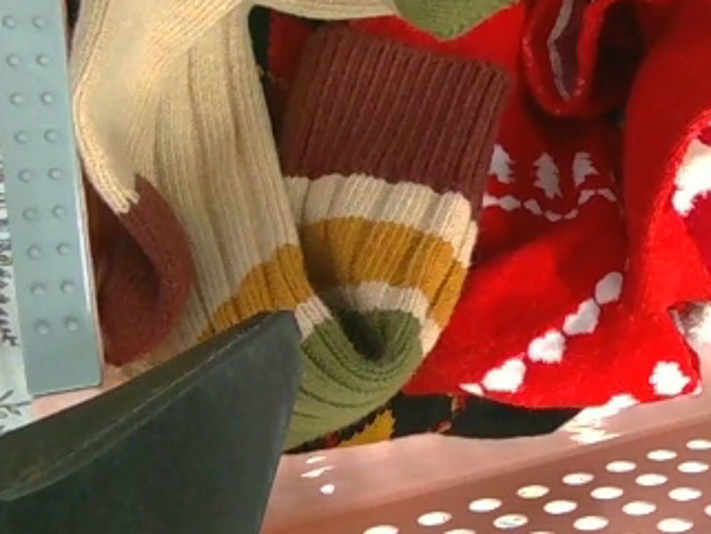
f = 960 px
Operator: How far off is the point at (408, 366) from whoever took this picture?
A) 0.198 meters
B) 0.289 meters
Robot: A
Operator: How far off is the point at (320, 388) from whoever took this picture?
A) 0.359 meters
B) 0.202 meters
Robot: B
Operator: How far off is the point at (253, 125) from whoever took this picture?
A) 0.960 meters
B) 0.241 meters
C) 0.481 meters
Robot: B
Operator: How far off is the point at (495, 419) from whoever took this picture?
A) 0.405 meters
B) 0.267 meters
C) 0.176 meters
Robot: B
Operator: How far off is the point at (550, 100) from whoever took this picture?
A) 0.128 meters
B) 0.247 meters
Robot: B
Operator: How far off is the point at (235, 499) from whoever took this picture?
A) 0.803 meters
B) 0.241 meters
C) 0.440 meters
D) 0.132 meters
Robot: D
